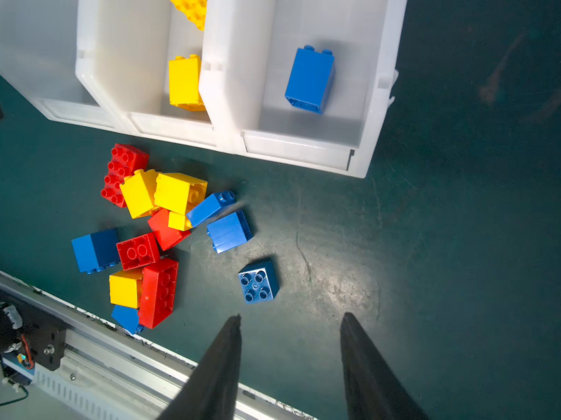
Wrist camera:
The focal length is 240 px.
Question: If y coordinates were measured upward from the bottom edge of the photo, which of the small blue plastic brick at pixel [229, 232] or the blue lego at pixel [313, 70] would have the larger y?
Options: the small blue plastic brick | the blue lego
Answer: the blue lego

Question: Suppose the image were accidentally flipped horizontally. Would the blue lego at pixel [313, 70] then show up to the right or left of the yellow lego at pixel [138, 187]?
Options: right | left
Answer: left

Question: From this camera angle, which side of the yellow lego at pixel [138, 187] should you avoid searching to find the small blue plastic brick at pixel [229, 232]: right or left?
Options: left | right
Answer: left

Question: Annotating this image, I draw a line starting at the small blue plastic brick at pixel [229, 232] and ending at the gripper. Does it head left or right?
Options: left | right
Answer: right

